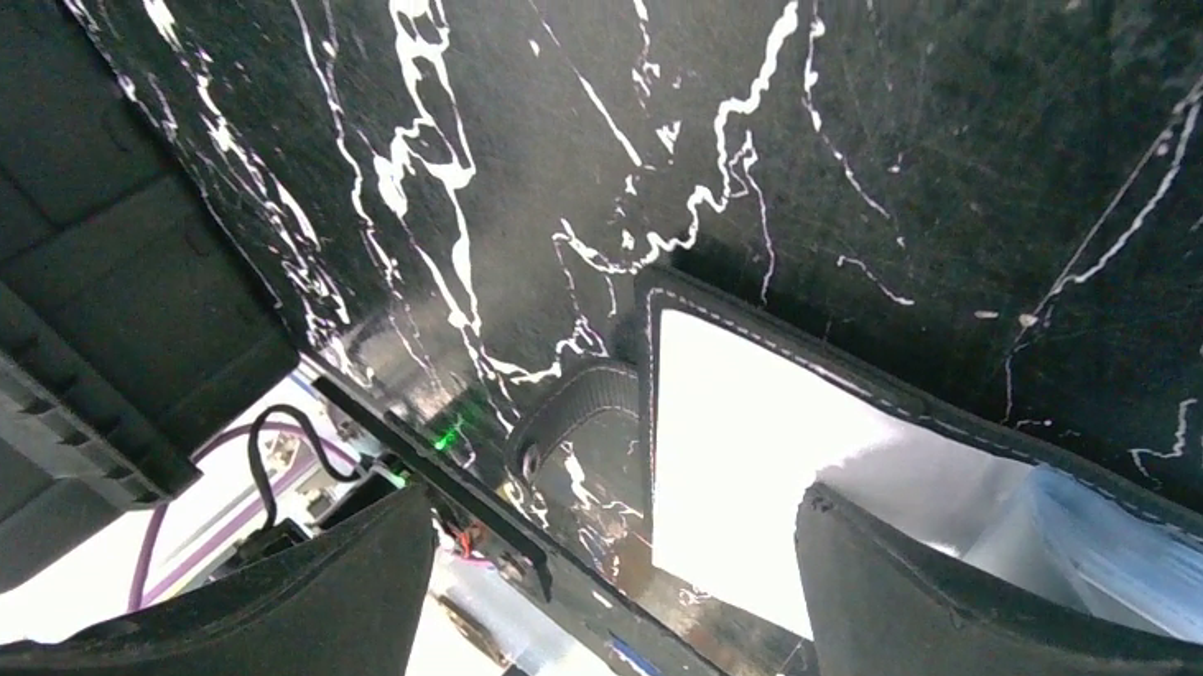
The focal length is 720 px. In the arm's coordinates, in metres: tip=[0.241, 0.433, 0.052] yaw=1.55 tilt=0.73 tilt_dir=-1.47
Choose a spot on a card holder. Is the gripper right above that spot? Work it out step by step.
Card holder: at (747, 446)
Where the gripper would land: (676, 429)
Gap right in the picture ≈ 0.017 m
Gap up in the picture ≈ 0.008 m (measured in the arm's xy plane; from this camera angle, the point appears below the landing spot)
Picture right, in the arm's axes = (cos(yaw), sin(yaw)) = (cos(1.55), sin(1.55)) = (0.021, 1.000)
Picture up, in the arm's axes = (-sin(yaw), cos(yaw)) = (-1.000, 0.021)
Move = gap right · picture right + gap up · picture up = 0.017 · (0.021, 1.000) + 0.008 · (-1.000, 0.021) = (-0.008, 0.017) m
Goal = tip + move = (0.241, 0.433) + (-0.008, 0.017) = (0.233, 0.450) m
Distance to move = √((-0.008)² + 0.017²) = 0.019 m
Lined up (within 0.02 m)? 0.019 < 0.02, so yes
